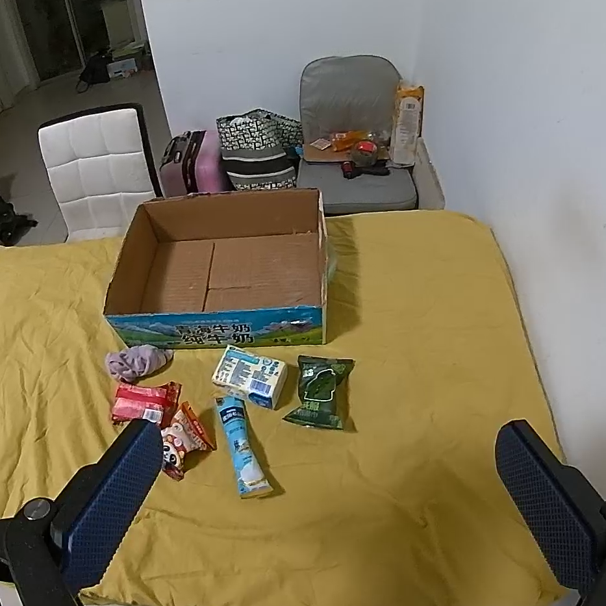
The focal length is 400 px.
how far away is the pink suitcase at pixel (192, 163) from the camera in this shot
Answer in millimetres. 1281 millimetres
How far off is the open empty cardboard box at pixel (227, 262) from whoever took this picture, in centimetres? 69 centimetres
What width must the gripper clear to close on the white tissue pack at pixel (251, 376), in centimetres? 6 centimetres
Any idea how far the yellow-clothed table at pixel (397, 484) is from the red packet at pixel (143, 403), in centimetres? 37 centimetres
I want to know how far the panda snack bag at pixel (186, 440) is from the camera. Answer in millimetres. 479 millimetres
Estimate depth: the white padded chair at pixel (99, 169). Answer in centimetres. 102 centimetres
